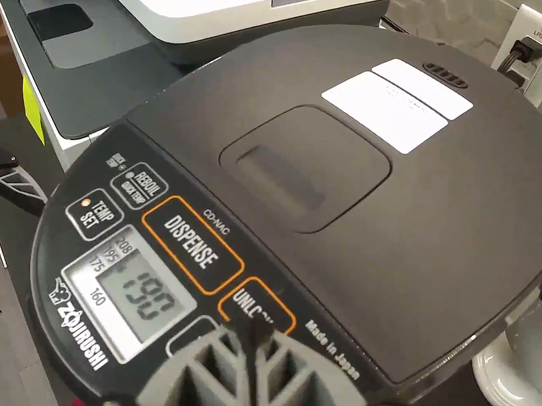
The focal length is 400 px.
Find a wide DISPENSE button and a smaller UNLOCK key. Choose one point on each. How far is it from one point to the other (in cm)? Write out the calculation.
Wide DISPENSE button: at (192, 245), depth ≈ 14.6 cm
Smaller UNLOCK key: at (254, 306), depth ≈ 13.4 cm
Offset across the image ≈ 3.0 cm
Depth offset = 14.6 − 13.4 = 1.2 cm
Straight-line distance = √(offset across the image² + depth offset²) = √(3.0² + 1.2²) = 3.2 cm
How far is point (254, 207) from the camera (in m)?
0.15
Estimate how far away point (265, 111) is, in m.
0.19
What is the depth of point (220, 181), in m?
0.16
